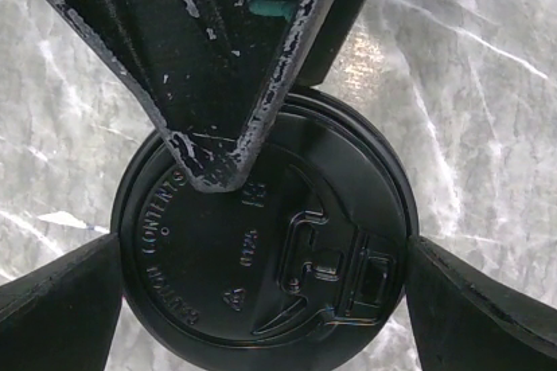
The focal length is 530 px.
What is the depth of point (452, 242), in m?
0.269
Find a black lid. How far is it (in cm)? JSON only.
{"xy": [267, 280], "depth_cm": 14.6}
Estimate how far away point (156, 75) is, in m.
0.105
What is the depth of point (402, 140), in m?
0.262
